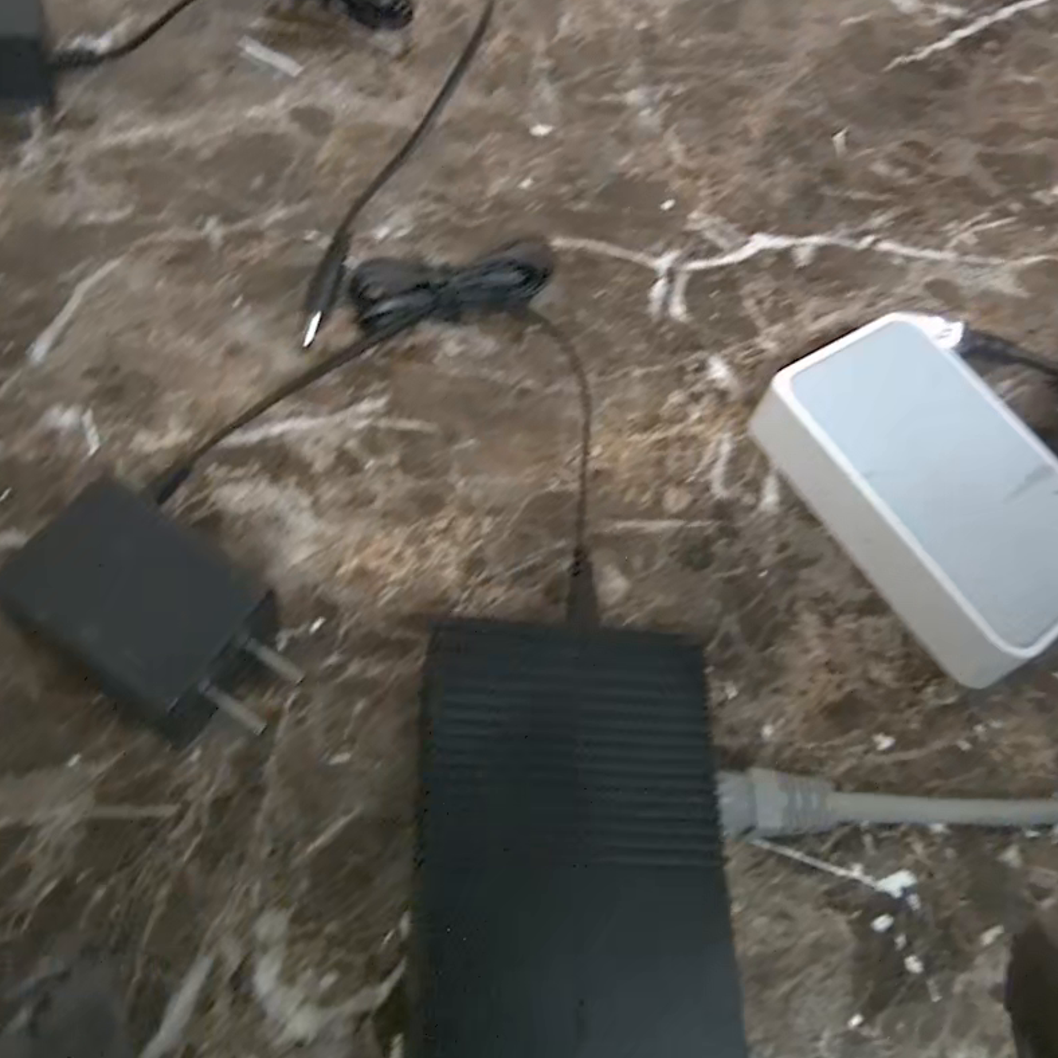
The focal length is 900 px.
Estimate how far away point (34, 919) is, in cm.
18.3
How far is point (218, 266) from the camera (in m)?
0.281
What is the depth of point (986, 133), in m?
0.422
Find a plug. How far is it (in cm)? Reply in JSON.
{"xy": [121, 586], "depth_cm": 19.6}
